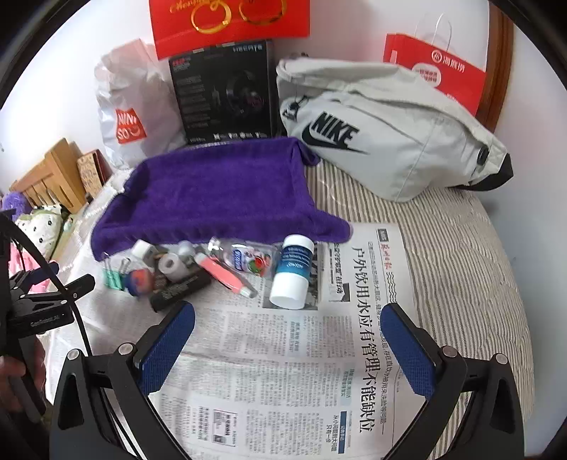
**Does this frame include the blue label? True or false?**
True

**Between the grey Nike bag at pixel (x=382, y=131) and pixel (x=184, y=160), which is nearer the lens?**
The grey Nike bag at pixel (x=382, y=131)

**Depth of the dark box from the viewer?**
22.2 centimetres

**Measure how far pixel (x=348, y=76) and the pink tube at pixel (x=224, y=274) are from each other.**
35.8 centimetres

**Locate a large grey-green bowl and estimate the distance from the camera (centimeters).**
Not in this picture

